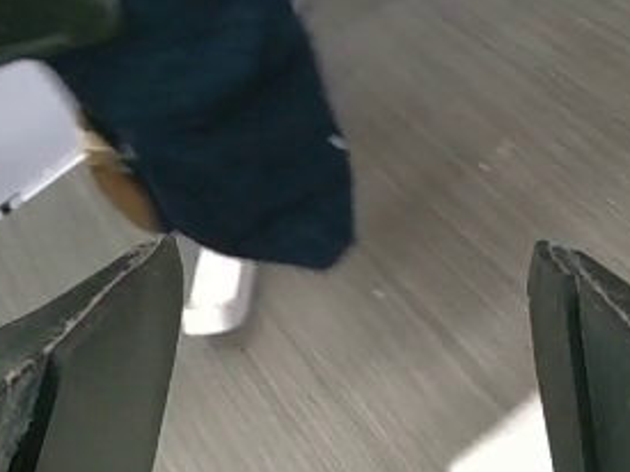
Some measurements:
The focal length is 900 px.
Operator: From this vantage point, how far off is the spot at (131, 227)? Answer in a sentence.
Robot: The camera is 625 millimetres from the spot at (131, 227).
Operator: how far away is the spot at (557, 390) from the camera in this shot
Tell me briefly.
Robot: 140 millimetres from the camera.
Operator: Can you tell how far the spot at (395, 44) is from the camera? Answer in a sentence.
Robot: I'd estimate 627 millimetres.
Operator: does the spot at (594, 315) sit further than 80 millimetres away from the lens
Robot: Yes.
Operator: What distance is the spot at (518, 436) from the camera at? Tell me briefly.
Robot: Estimated at 395 millimetres.
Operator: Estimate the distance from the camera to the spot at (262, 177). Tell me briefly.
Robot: 307 millimetres, roughly.
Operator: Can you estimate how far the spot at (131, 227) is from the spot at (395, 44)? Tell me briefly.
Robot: roughly 223 millimetres
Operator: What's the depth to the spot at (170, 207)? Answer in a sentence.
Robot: It's 312 millimetres away.
